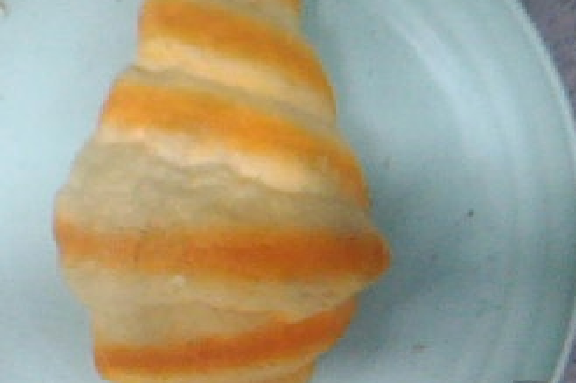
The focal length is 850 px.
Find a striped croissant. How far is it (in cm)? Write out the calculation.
Location: (217, 238)
Endpoints: (61, 262), (358, 161)
Apparent size = sqrt((358 - 61)^2 + (262 - 161)^2) = 314 px
True size ≈ 8.0 cm
Depth = focal length * true size / apparent size = 850 * 8.0 / 314 = 21.7 cm
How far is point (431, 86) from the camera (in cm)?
26.4
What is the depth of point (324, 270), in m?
0.208
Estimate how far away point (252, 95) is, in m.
0.211
